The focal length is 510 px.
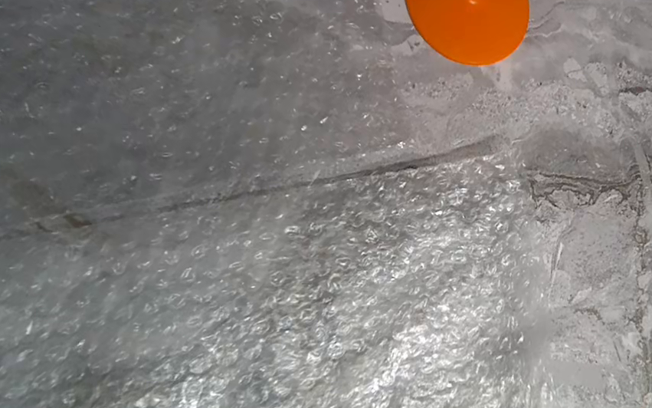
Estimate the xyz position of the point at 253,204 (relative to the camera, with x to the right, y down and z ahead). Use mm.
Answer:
(-31, 1, 267)

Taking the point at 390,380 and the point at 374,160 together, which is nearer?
the point at 390,380

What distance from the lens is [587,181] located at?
272mm

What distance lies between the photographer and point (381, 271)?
26.1cm

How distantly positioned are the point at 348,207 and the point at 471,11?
0.128 m

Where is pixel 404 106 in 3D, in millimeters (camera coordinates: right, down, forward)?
(43, -49, 278)

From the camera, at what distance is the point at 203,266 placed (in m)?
0.261

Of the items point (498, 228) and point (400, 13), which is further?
point (400, 13)

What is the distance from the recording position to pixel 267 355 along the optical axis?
0.832 ft

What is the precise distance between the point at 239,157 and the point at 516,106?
149 mm

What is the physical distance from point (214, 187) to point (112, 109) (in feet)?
0.177

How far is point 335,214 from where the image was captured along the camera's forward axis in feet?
0.875

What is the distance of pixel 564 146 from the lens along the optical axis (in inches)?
10.85

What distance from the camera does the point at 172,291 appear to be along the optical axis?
0.850ft

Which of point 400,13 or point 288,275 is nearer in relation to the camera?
point 288,275

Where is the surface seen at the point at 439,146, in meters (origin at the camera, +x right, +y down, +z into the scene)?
(0.061, -0.030, 0.274)

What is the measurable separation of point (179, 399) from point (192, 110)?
124 millimetres

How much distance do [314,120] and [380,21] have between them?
0.064m

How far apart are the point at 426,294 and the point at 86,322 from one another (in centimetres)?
14.7

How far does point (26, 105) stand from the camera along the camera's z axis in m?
0.274

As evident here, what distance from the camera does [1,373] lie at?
253 mm
